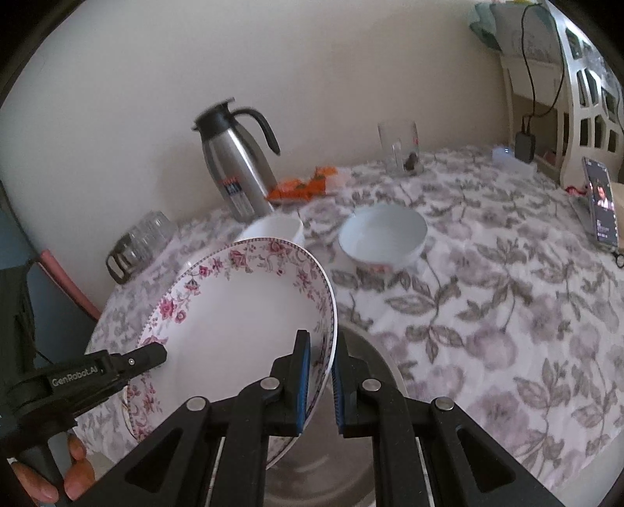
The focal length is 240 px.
The distance from the camera to the point at 279,124 is 52.1 centimetres.
The direct distance between the point at 390,278 and the point at 279,124 works out to 48.6 centimetres.
From the lens, the point at 363,248 is about 32.2 centimetres away.
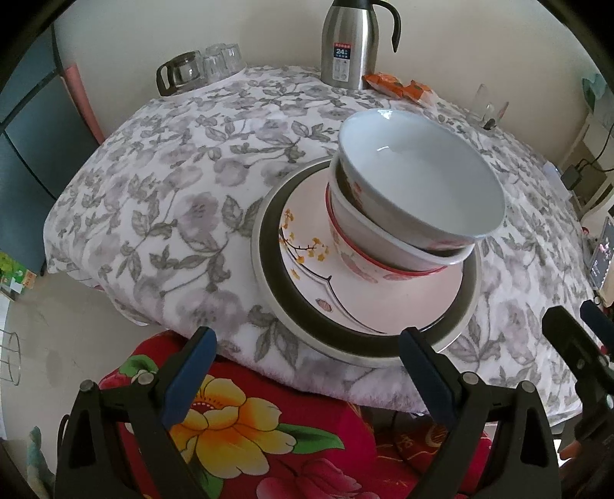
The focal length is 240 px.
The distance from the camera to the point at 275,252 is 20.0 centimetres.
The direct distance between the point at 378,137 and the point at 355,280 works out to 12.4 centimetres.
From the lens, the point at 355,280 is about 21.1 centimetres away.
